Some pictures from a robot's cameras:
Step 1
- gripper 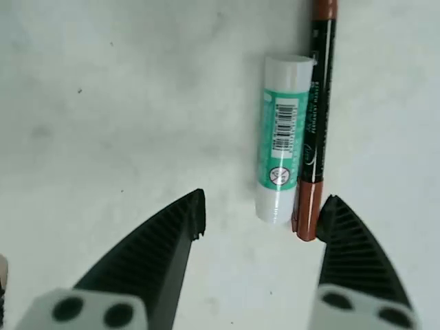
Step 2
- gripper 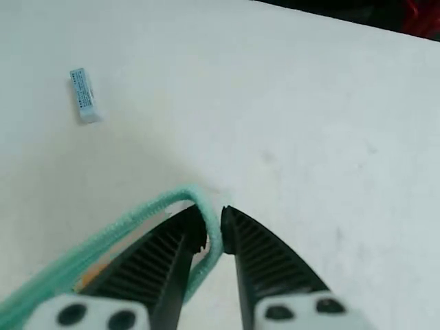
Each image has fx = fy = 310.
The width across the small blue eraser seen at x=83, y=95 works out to 0.02 m.
